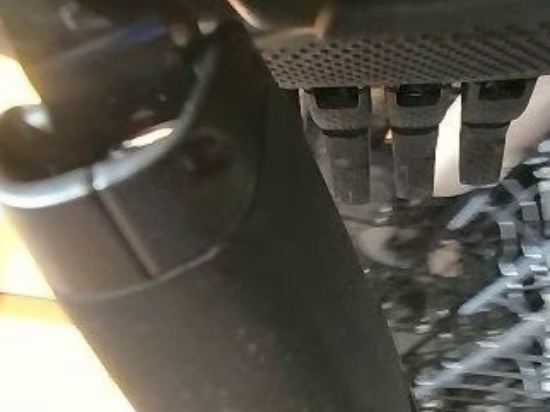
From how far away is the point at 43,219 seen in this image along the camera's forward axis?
0.164ft

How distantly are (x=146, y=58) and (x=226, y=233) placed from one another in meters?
0.017

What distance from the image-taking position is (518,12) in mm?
53

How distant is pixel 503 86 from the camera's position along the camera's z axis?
11.5cm

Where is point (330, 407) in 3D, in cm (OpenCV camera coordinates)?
(0.6, 2.3, 5.8)

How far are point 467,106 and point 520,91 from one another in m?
0.015

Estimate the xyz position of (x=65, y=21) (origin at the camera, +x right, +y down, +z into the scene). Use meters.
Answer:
(-0.018, -0.016, 0.052)

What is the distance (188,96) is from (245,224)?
0.012 meters

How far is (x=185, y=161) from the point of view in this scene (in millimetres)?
47

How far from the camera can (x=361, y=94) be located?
12.9 cm

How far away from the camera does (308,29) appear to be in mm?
57

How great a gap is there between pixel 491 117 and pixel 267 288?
0.101 metres

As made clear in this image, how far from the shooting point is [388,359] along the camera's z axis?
65 mm

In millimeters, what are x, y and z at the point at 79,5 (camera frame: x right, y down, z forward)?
(-16, -17, 51)

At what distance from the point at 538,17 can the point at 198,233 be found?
0.137ft

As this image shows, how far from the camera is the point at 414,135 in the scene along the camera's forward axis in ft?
0.484

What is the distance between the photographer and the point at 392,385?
65 mm
